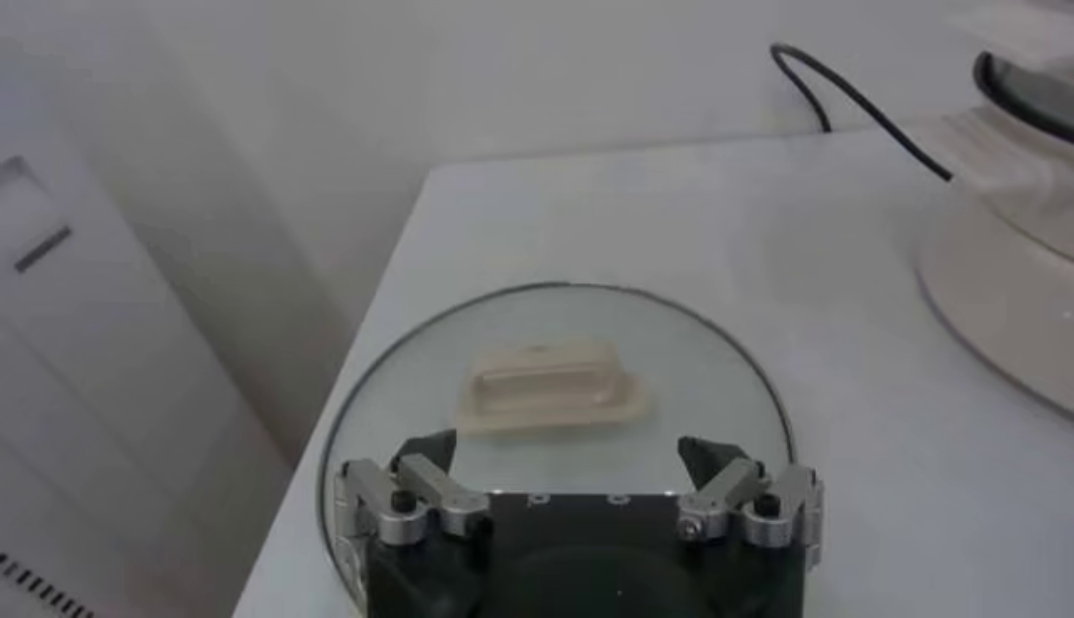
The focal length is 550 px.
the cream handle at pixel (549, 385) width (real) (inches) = 1.8
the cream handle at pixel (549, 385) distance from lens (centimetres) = 31.5
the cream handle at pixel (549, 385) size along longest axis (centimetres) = 10.3
